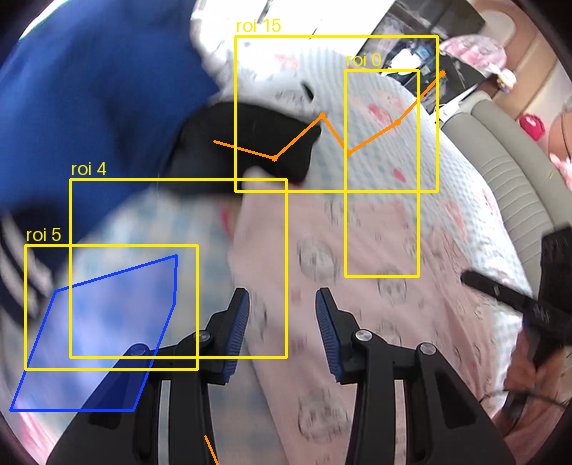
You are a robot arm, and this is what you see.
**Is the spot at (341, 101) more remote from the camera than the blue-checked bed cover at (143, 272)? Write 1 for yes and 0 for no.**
1

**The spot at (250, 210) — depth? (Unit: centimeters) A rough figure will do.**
I'd estimate 18 cm.

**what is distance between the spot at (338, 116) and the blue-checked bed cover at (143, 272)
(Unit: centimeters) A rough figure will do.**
Best guess: 45 cm.

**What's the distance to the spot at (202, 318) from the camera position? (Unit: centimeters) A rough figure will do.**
I'd estimate 12 cm.

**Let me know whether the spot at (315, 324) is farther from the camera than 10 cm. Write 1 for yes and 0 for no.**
1

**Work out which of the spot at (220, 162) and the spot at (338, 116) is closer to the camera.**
The spot at (220, 162), I think.

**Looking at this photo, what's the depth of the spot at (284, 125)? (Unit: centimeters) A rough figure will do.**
Around 21 cm.

